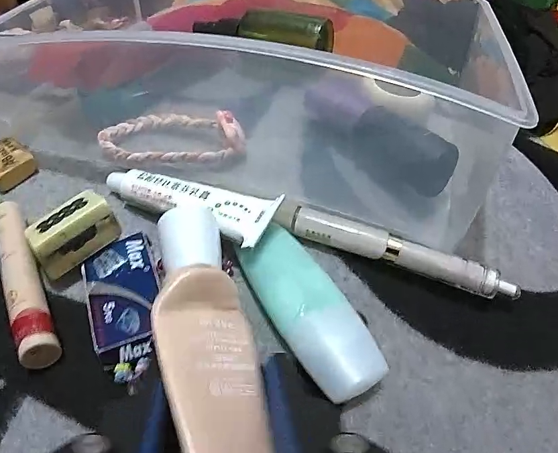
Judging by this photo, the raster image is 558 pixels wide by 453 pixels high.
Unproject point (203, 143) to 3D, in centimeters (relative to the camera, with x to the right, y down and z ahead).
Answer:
(-2.9, -3.3, 16.0)

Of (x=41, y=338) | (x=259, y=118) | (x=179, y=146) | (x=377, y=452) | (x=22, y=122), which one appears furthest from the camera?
(x=22, y=122)

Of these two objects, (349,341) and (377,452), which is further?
(349,341)

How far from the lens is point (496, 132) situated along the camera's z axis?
0.363 ft

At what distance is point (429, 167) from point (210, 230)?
76mm

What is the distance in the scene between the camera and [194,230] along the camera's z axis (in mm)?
134

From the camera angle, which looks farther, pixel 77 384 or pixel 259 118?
pixel 259 118

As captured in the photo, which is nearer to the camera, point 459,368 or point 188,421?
point 188,421

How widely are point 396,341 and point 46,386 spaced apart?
0.121m

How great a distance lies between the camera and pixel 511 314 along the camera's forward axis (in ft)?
0.472

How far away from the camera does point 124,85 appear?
5.89 inches

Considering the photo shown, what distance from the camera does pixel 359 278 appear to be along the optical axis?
0.500 feet

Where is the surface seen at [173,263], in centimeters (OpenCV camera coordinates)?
(-3.4, 1.2, 13.0)

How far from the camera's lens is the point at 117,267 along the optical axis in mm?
142

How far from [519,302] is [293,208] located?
0.101 meters

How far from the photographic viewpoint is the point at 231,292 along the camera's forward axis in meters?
0.122

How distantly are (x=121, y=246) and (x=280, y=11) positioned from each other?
18.8 cm

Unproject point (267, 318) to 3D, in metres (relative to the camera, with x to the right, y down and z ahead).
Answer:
(-0.003, 0.031, 0.138)

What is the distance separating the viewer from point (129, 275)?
13.9 centimetres

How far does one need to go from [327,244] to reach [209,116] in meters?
0.065

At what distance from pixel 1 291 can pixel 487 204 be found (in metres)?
0.222

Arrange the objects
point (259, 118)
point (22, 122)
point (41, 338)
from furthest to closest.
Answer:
point (22, 122)
point (259, 118)
point (41, 338)

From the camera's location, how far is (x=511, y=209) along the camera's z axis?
18.1cm
